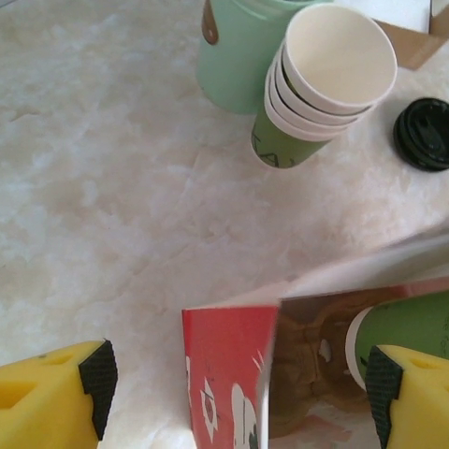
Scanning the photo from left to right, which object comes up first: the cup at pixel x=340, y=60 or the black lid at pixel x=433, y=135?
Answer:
the cup
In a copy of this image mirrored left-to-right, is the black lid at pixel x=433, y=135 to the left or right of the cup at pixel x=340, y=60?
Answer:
left
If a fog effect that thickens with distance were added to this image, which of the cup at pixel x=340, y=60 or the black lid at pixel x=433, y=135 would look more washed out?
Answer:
the black lid
